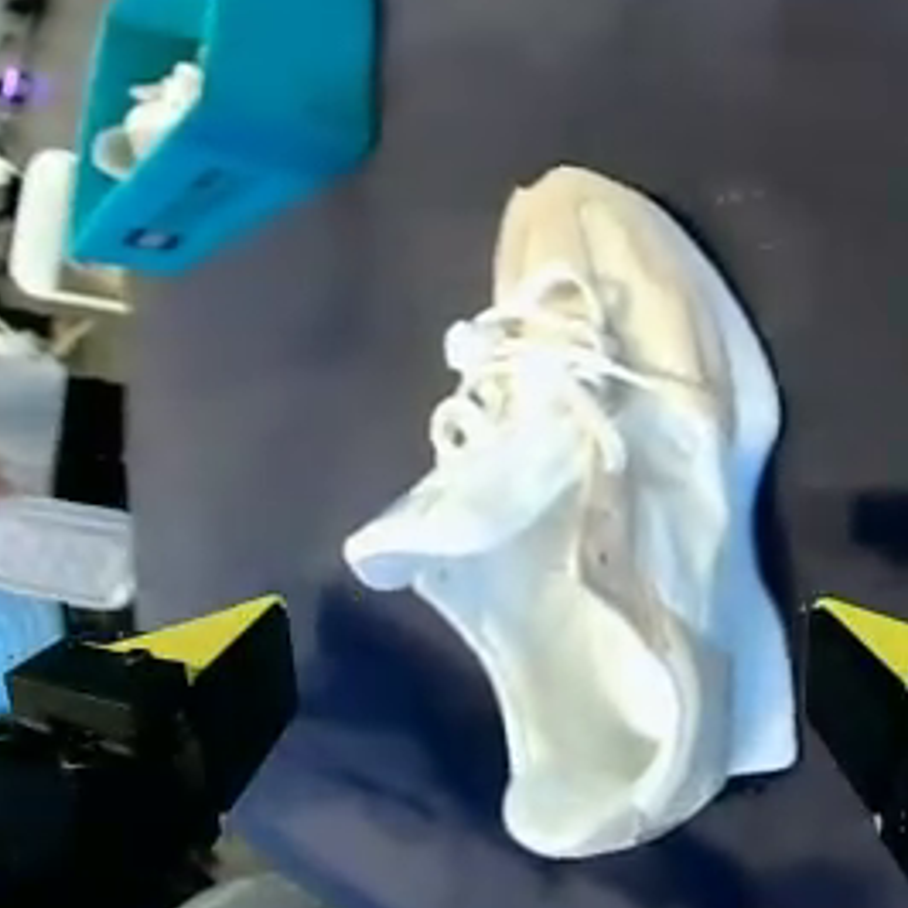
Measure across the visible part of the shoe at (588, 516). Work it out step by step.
True span ~ 15.4 cm
Opposite edges: (438, 607), (775, 405)
Span in the image = sqrt((775 - 438)**2 + (607 - 405)**2) = 393 px
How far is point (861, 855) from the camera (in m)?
0.24
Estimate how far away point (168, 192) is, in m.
0.50
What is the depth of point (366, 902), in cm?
46.2
